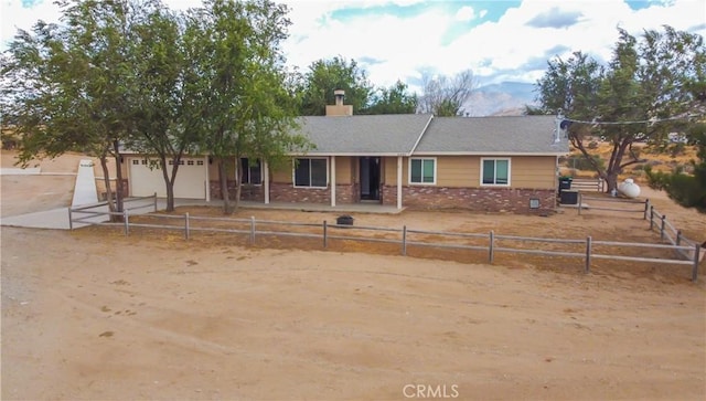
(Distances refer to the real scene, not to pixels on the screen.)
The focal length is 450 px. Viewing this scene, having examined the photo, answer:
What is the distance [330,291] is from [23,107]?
11243 mm

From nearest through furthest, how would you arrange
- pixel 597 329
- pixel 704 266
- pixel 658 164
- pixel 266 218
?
1. pixel 597 329
2. pixel 704 266
3. pixel 266 218
4. pixel 658 164

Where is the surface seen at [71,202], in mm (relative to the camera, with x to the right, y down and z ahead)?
(-13441, 105, 21438)

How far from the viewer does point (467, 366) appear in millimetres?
5641

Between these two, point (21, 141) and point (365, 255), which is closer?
point (365, 255)

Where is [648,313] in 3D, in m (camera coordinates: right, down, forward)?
(4.89, 1.86, 7.45)

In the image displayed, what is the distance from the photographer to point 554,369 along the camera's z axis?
555cm

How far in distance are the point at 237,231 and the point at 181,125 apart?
17.9ft

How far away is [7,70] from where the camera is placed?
12992 mm

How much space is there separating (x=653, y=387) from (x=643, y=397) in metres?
0.32

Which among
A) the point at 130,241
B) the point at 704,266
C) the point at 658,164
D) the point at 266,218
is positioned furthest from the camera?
the point at 658,164

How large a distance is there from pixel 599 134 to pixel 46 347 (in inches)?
1032

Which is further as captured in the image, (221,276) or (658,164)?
(658,164)

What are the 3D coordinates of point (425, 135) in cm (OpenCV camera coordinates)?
(314, -283, 1955)

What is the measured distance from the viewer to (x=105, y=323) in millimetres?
7191

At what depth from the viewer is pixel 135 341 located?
648 cm

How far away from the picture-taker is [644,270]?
32.1 ft

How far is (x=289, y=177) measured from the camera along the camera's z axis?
1977cm

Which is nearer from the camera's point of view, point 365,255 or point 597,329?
point 597,329

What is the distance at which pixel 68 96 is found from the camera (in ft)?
41.7

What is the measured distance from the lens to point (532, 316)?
7.27 meters

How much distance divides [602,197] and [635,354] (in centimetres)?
2029

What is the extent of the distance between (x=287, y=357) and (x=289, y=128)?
13.9 meters
